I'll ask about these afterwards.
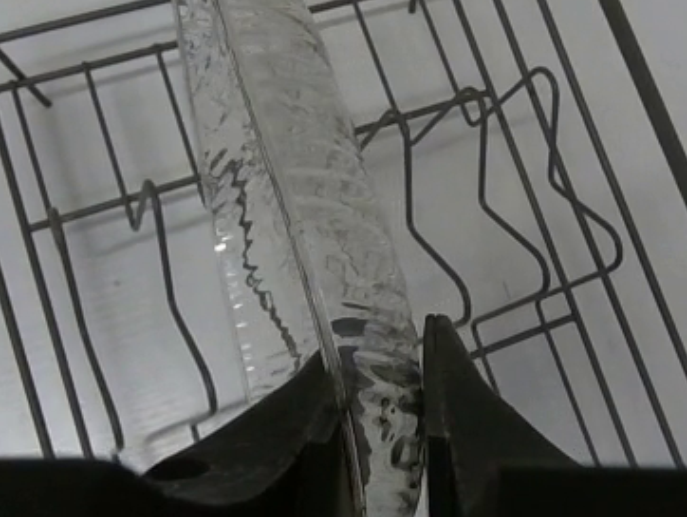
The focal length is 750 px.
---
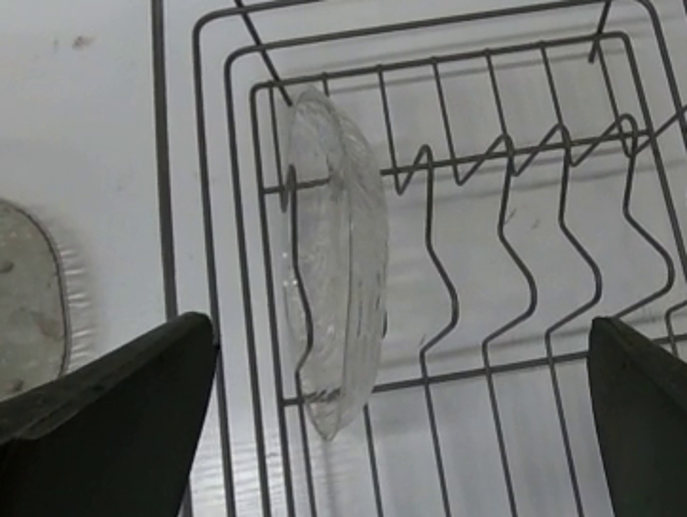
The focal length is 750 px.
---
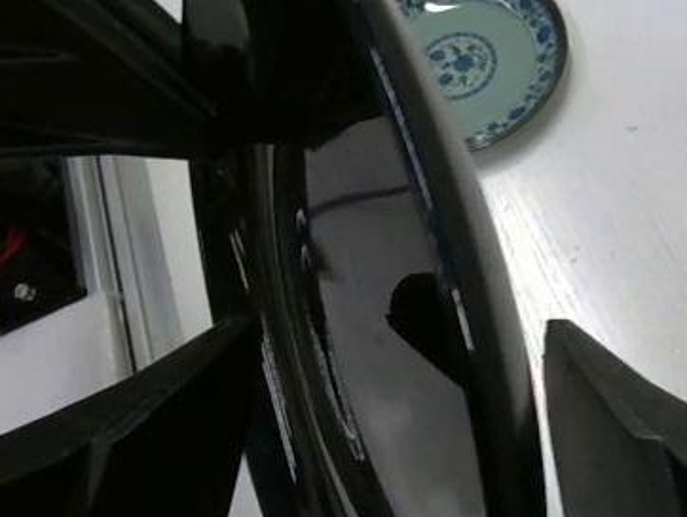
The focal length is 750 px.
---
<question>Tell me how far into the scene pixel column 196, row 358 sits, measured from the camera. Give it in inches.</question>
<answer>4.7 inches</answer>
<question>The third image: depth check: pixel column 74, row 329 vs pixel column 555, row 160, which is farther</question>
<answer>pixel column 74, row 329</answer>
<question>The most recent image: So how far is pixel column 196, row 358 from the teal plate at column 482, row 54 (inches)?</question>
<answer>15.9 inches</answer>
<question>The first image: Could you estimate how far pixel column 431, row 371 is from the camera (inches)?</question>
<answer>4.4 inches</answer>
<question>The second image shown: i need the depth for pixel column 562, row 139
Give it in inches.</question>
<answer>15.5 inches</answer>
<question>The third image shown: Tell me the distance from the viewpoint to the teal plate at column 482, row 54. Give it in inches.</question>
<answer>18.8 inches</answer>
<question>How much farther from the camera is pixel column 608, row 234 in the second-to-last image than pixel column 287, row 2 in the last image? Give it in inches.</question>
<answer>10.2 inches</answer>
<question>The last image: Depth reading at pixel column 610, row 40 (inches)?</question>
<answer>17.8 inches</answer>
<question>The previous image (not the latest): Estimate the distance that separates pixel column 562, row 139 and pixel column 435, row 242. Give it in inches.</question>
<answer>3.5 inches</answer>
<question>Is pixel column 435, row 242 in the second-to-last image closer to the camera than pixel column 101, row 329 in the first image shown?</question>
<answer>no</answer>
